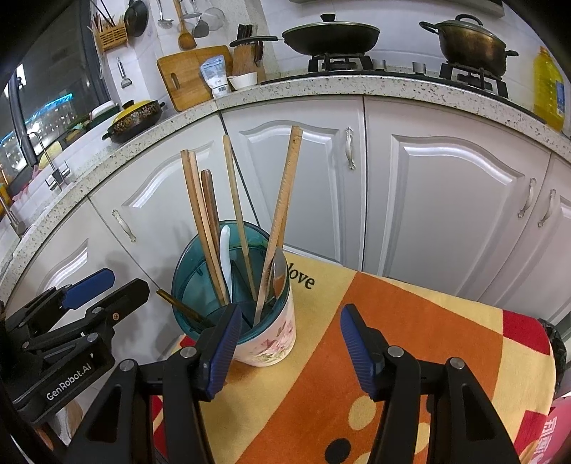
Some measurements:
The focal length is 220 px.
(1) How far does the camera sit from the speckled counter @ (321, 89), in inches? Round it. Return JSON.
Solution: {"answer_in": 14}
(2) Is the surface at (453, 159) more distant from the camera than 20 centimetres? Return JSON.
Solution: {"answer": true}
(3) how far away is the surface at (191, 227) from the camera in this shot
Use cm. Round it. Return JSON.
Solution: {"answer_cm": 65}
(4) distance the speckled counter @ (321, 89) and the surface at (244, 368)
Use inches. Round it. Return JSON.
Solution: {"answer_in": 21}
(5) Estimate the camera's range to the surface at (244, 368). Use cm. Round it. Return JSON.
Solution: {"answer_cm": 25}
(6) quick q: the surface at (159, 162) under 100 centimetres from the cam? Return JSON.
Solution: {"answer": true}
